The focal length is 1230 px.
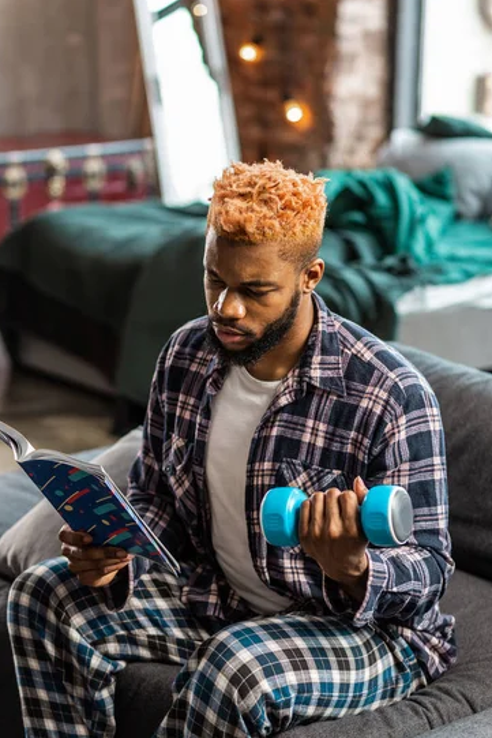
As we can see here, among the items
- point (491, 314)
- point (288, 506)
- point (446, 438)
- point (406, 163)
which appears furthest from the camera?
point (406, 163)

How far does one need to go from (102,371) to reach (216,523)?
2.89 metres

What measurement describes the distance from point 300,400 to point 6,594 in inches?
30.1

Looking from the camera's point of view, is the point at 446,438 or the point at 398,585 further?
the point at 446,438

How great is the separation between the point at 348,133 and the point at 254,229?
5574 mm

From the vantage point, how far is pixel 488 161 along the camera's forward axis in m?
5.75

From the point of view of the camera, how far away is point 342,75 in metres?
7.00

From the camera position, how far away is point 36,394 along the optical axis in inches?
198

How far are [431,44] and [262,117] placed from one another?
3.55 ft

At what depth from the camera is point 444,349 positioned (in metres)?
4.24

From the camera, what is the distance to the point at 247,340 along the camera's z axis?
5.81ft

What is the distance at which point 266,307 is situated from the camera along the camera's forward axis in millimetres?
1756

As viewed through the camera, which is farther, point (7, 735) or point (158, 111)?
point (158, 111)

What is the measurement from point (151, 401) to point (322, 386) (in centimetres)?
36

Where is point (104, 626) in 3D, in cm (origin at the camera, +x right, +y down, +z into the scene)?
(-22, 40, 190)

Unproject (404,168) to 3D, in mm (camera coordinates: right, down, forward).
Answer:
(757, -959, 5887)

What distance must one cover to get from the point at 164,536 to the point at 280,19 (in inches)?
223

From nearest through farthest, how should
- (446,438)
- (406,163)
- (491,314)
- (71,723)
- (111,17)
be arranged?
(71,723)
(446,438)
(491,314)
(406,163)
(111,17)

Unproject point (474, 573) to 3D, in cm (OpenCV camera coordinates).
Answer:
(42, 38, 228)

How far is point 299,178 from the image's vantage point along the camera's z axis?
1.76 metres

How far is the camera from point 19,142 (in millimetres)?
6605

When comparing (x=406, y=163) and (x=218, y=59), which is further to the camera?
(x=218, y=59)

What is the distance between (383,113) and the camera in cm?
722
